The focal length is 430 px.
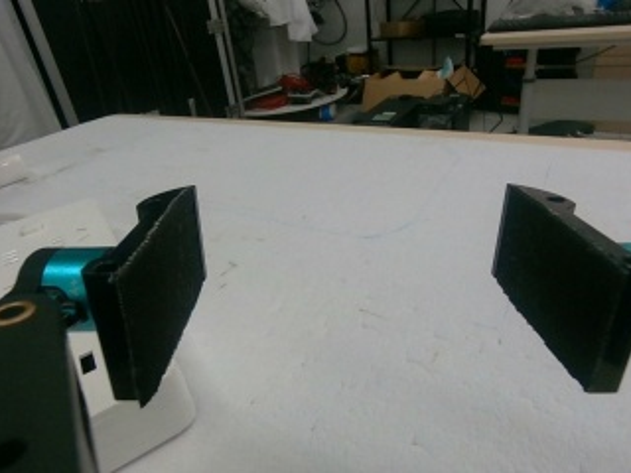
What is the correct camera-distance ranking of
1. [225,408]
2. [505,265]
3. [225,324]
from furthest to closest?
[225,324] → [225,408] → [505,265]

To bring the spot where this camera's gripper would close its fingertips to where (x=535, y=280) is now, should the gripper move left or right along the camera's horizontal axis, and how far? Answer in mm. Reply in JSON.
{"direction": "right", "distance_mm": 41}

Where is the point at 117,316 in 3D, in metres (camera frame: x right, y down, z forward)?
(-0.033, 0.013, 0.072)

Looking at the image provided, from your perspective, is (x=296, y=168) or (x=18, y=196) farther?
(x=18, y=196)

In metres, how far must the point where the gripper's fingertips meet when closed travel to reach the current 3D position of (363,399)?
0.084

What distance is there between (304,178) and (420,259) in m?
0.158

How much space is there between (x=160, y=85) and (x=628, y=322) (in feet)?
7.009

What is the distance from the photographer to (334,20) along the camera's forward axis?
3.248m

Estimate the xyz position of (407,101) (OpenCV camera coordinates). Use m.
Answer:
(0.393, -0.580, 1.836)

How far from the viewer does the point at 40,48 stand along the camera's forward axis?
1649 mm

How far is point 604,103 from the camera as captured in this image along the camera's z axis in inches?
63.93

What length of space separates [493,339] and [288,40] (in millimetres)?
3213

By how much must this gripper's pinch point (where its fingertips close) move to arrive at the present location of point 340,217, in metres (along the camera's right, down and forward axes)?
(0.009, -0.020, 0.192)

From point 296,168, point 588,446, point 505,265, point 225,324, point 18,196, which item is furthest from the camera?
point 18,196

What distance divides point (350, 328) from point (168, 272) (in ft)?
0.430

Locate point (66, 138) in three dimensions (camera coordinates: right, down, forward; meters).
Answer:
(-0.353, -0.138, 0.602)

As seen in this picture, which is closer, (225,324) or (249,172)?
(225,324)

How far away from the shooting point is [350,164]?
39.1 cm

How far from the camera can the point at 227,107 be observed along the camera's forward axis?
2704 millimetres

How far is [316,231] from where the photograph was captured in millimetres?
291

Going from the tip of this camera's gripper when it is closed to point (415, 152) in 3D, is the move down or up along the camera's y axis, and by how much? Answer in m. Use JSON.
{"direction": "up", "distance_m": 0.084}

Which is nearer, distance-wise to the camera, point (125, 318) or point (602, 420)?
point (125, 318)

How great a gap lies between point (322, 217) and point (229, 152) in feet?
0.652

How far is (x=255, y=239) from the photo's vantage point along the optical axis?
29.2 cm

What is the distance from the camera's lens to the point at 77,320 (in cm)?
7.6

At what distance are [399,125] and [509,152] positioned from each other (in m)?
1.330

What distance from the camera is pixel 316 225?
0.299 metres
